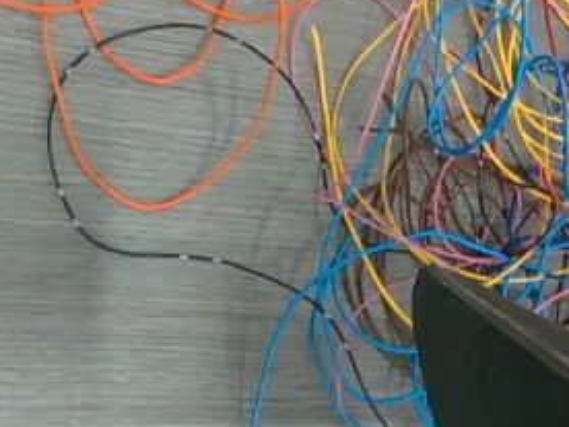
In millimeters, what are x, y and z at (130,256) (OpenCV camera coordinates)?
(-60, 17, 309)

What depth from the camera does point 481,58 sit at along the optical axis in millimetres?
390

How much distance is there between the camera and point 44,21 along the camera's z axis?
29.5 cm

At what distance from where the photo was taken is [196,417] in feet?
1.053

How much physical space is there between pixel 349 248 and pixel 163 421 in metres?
0.107

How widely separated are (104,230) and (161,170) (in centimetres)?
3.3

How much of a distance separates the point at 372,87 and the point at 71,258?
153 millimetres

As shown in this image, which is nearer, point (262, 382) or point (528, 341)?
point (528, 341)

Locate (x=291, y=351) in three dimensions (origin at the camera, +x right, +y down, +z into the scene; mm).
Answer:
(2, 57, 342)

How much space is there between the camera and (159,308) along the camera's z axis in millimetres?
315

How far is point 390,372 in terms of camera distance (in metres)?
0.363

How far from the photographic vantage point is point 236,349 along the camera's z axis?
1.081ft

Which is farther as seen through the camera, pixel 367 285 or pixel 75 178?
pixel 367 285

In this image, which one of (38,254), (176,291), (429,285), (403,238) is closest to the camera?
(429,285)

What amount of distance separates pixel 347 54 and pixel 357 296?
0.105m

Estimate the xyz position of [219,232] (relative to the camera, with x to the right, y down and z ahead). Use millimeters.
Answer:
(-27, 7, 327)

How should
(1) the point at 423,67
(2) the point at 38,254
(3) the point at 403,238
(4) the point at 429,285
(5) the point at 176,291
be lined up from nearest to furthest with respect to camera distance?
(4) the point at 429,285 < (2) the point at 38,254 < (5) the point at 176,291 < (3) the point at 403,238 < (1) the point at 423,67

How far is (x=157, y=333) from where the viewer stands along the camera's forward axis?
31.4 cm

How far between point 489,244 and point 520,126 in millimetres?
58

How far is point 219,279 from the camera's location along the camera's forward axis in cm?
32.7

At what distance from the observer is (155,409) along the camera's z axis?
1.027ft

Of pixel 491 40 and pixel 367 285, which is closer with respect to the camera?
pixel 367 285

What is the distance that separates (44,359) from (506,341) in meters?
0.219
